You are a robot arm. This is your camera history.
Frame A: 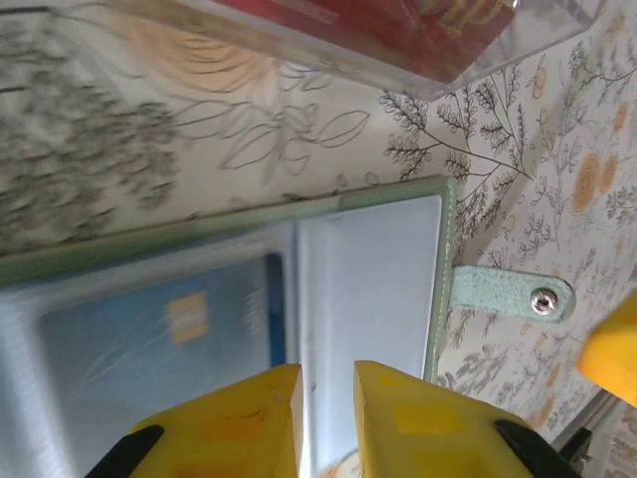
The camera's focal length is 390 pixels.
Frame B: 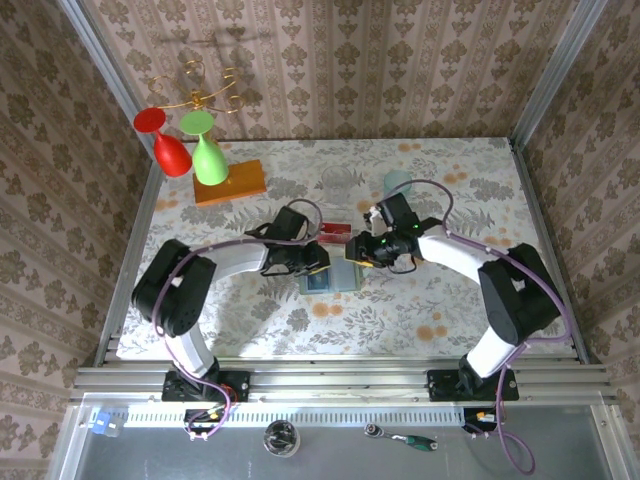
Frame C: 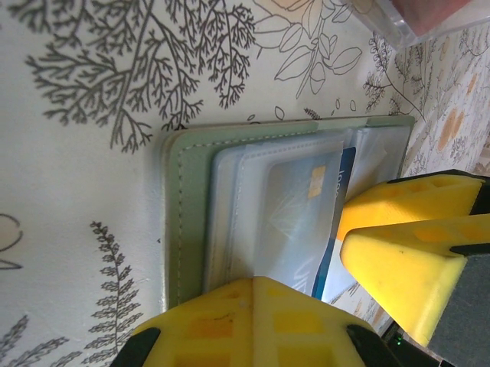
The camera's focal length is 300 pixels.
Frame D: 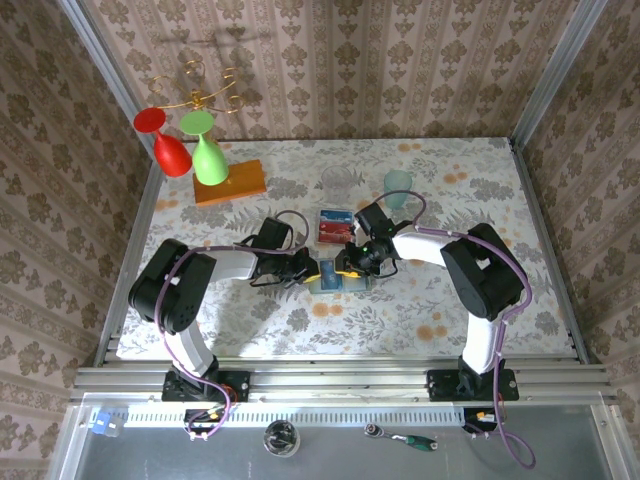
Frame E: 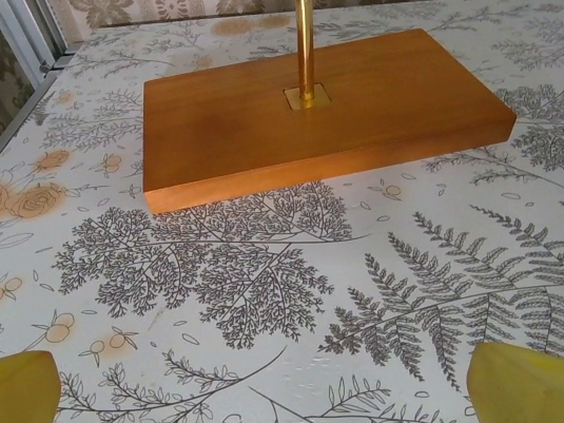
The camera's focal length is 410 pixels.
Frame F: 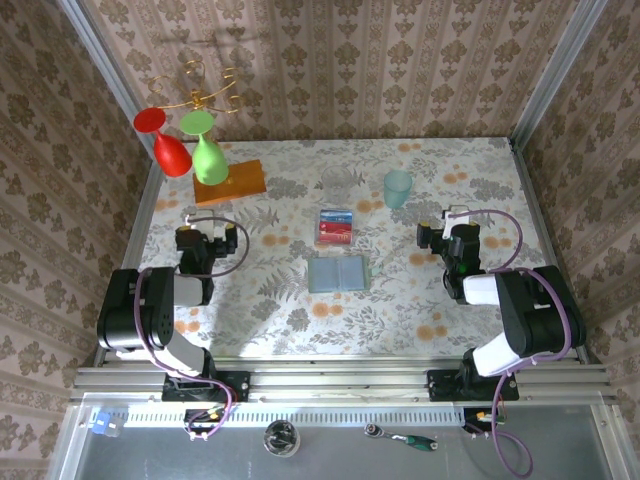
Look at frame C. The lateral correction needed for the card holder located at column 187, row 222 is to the left.
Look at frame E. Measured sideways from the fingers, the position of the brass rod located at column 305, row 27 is 1.0 in to the right.
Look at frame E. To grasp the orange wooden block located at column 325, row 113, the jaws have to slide right.
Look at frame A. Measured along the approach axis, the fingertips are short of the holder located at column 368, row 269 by 1.6 in.
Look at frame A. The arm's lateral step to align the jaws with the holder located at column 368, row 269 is 0.5 in to the right.
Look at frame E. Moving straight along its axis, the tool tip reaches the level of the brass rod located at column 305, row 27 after 6.9 in.
